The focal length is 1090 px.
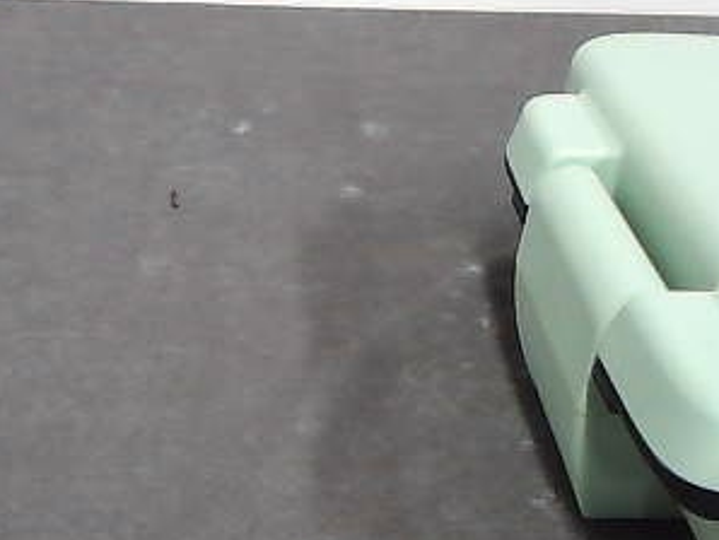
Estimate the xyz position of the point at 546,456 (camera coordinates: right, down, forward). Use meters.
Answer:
(0.055, 0.056, 0.325)

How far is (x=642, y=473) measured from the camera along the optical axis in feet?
0.920

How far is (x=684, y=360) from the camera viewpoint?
235mm

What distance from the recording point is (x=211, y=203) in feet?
1.493

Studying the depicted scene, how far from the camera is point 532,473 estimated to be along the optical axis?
31.8 centimetres

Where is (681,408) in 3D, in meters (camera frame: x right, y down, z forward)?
(0.066, 0.029, 0.228)

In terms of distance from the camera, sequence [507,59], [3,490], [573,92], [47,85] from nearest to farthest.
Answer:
1. [3,490]
2. [573,92]
3. [47,85]
4. [507,59]

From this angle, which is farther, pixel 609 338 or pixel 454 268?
pixel 454 268

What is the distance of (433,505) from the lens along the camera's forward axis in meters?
0.303

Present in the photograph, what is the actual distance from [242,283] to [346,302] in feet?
0.129

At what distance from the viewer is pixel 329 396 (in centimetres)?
34.4

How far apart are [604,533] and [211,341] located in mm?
143

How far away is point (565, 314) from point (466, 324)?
91 millimetres

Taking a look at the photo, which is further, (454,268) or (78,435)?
(454,268)

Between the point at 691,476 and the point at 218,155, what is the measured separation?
1.034ft

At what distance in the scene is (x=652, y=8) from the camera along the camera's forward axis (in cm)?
72.8

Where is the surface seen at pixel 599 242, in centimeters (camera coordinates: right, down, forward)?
(6.3, -0.7, 29.2)

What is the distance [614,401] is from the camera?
0.844 ft

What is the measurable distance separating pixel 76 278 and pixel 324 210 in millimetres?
111

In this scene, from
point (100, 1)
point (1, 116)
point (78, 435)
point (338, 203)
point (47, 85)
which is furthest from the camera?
point (100, 1)

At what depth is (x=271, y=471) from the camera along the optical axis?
31.0cm

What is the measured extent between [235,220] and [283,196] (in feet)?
0.097
